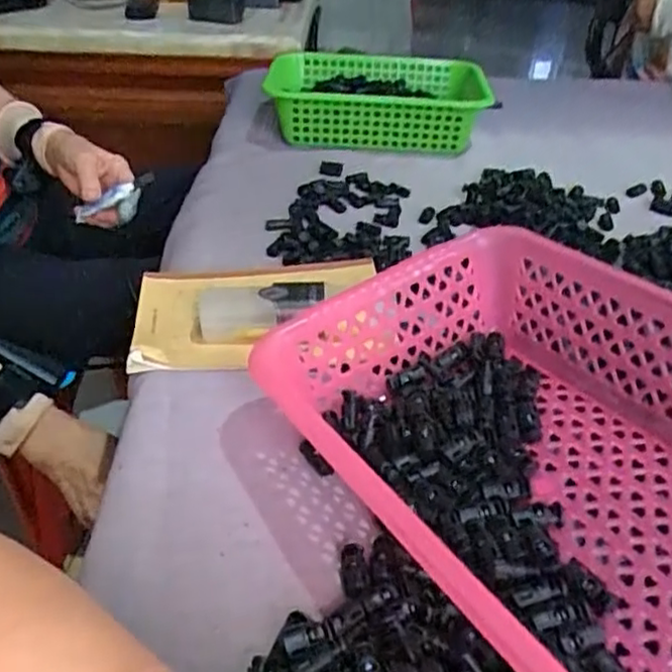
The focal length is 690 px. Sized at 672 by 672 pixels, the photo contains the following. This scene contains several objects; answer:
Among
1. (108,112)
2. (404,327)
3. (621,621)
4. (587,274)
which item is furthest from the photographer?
(108,112)

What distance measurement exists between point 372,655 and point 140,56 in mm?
1608

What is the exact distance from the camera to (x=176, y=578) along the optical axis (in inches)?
14.51

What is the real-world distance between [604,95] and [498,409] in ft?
3.10

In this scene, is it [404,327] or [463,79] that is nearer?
[404,327]

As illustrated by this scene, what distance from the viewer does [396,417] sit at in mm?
435

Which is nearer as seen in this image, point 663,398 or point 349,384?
point 663,398

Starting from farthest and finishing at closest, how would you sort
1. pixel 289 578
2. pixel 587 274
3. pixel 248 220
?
pixel 248 220, pixel 587 274, pixel 289 578

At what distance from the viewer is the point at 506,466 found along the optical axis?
1.307ft

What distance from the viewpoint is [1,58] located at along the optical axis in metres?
1.77

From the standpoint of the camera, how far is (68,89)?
1.84m

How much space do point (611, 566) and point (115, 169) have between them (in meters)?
0.66

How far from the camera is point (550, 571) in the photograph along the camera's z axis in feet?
1.11

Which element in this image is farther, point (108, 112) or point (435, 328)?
point (108, 112)

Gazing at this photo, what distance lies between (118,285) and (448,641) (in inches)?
25.10

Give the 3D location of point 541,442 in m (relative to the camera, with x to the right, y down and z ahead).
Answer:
(0.124, 0.064, 0.417)

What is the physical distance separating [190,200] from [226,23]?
3.099ft

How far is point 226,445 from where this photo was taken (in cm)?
44.7

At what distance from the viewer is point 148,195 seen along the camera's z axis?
0.79 m

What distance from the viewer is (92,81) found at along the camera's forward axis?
1.78m

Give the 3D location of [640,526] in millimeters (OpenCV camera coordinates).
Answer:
(159, 100, 360)

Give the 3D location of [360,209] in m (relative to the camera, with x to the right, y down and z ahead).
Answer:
(0.028, -0.145, 0.789)

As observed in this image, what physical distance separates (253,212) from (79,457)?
1.098ft
